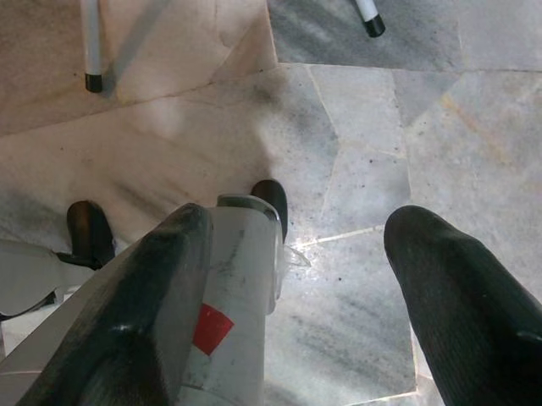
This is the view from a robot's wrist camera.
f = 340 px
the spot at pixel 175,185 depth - 627 millimetres
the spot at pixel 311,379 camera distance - 650 millimetres
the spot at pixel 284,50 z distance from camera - 604 millimetres
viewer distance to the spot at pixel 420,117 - 608 millimetres
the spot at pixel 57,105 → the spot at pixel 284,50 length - 423 millimetres
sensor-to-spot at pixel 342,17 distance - 597 millimetres
